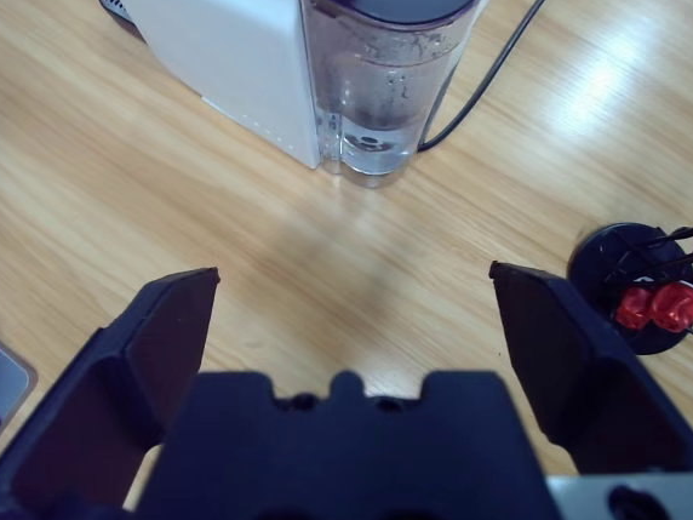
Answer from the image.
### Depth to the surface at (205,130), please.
33.5cm

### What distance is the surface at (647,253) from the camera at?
29.9cm

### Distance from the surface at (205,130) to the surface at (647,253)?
39.7cm

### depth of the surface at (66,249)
30.7cm

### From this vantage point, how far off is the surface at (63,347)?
28.8cm

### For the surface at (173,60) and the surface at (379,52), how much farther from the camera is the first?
13.5cm

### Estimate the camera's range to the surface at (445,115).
34.0cm

